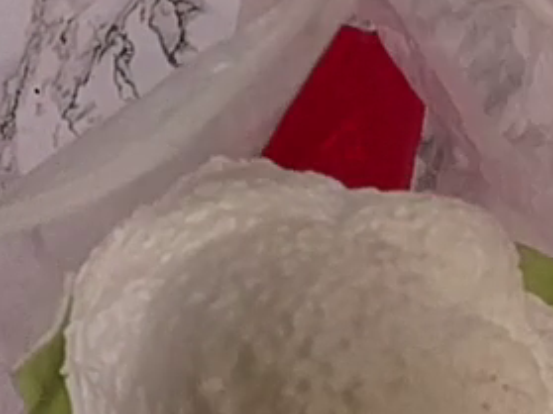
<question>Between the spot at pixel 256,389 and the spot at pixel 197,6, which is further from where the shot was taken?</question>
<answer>Seen from the camera, of the spot at pixel 197,6 and the spot at pixel 256,389 the further one is the spot at pixel 197,6.</answer>
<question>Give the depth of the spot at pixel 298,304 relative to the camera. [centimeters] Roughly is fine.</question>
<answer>The spot at pixel 298,304 has a depth from the camera of 7 cm.</answer>
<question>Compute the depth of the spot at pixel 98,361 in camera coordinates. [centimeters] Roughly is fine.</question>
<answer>In this image, the depth of the spot at pixel 98,361 is roughly 8 cm.</answer>
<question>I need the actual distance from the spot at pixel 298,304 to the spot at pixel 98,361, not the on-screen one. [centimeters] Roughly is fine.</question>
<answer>Between the spot at pixel 298,304 and the spot at pixel 98,361, the distance is 3 cm.</answer>
